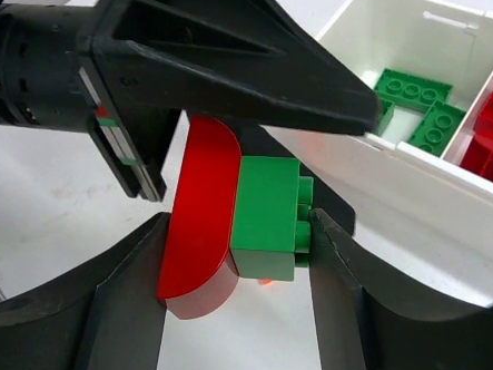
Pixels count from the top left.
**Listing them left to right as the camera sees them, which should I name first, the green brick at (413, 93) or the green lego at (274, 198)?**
the green lego

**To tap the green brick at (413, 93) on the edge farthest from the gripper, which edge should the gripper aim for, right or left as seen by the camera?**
right

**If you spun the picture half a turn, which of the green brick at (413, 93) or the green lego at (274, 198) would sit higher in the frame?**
the green lego

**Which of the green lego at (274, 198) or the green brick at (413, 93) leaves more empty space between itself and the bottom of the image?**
the green brick

